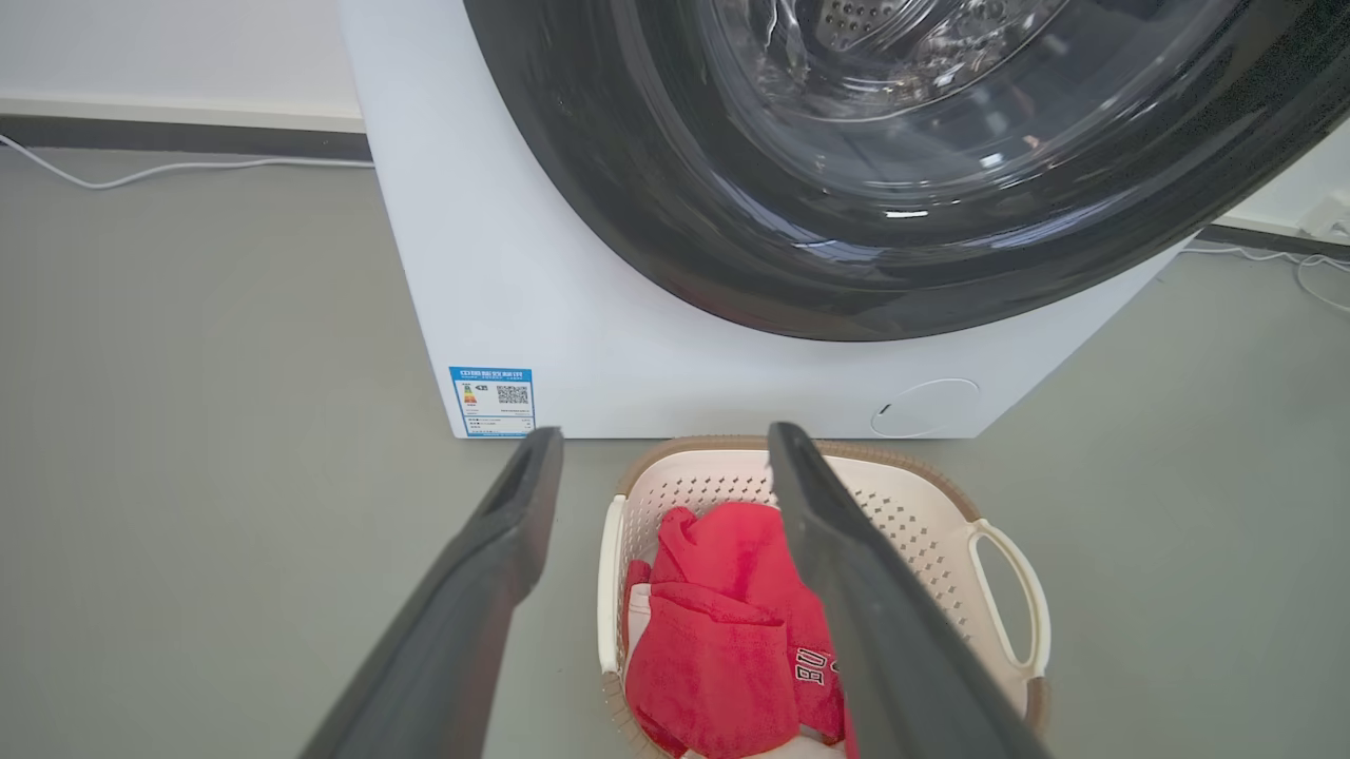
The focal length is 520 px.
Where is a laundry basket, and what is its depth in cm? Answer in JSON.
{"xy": [696, 472], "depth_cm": 43.8}
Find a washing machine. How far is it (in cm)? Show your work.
Position in the image: (804, 212)
Edges: (390, 219), (1209, 219)
Apparent size = 1209 - 390 = 819 px
True size ~ 52.8 cm
Distance = focal length * true size / apparent size = 520 * 52.8 / 819 = 33.5 cm
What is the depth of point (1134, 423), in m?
0.834
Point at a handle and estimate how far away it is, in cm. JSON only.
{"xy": [606, 591], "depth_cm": 34.8}
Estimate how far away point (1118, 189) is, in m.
0.310
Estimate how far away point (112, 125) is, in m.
0.798
